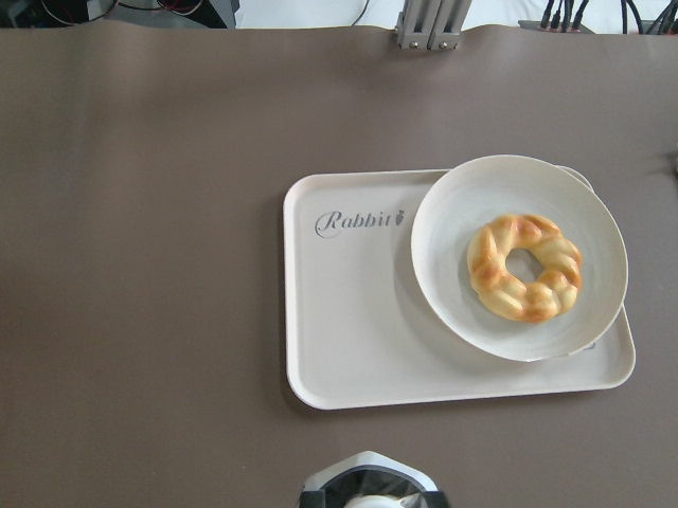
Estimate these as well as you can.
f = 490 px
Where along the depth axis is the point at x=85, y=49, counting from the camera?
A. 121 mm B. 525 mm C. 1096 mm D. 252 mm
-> B
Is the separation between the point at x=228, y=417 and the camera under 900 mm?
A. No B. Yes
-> B
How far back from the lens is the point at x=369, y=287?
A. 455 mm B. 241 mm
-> A
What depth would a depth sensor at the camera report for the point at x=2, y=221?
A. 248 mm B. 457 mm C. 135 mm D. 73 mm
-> B
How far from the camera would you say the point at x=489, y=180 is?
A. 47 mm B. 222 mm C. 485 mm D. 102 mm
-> C
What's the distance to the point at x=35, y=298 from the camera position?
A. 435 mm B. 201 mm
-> A
